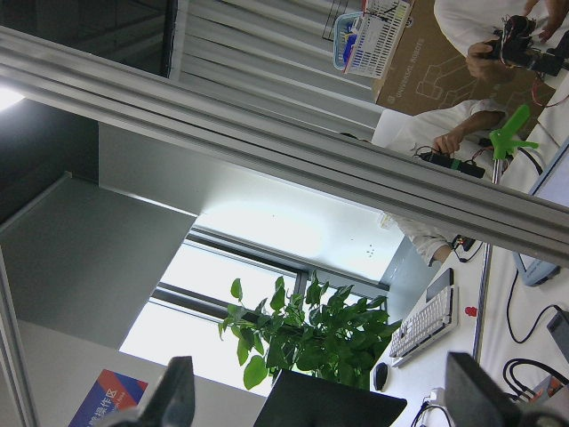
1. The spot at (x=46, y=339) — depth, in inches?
About 104.7 inches.
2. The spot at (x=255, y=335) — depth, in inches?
About 121.5 inches.
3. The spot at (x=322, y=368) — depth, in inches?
About 120.4 inches.
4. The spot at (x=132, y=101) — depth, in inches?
About 17.4 inches.
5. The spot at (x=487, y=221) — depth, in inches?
About 17.8 inches.
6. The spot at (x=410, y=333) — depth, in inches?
About 54.6 inches.
